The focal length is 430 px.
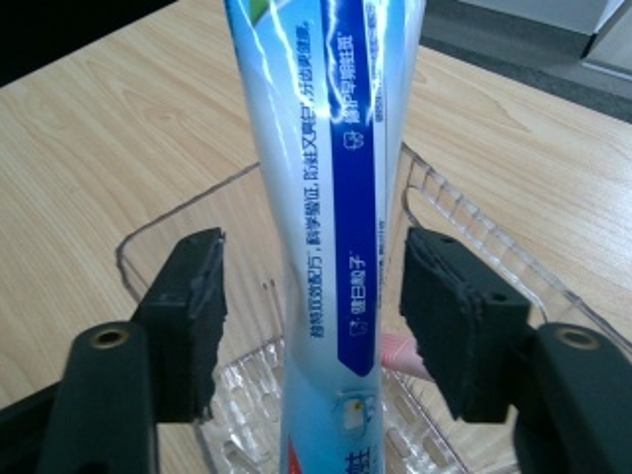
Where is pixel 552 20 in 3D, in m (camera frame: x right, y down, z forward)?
(0.695, -0.642, 1.331)

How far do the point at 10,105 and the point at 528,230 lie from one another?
416 millimetres

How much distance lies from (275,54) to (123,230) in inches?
8.59

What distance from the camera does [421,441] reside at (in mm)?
187

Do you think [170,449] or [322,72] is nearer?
[322,72]

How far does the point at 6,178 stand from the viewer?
0.297 metres

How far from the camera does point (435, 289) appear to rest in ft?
0.283

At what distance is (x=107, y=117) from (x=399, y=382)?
29.7cm

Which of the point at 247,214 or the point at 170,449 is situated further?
the point at 170,449

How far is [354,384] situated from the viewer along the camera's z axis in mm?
107

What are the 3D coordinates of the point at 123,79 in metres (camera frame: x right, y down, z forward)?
(-0.171, -0.140, 0.366)

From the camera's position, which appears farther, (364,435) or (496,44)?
(496,44)

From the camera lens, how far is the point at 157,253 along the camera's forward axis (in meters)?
0.129

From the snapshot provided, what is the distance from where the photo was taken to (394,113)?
0.282 ft

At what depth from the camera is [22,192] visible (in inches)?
11.34

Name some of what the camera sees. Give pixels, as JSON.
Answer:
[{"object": "clear plastic holder", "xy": [155, 237]}]

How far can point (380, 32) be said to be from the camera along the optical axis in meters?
0.080

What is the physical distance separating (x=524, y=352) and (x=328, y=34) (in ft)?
0.212
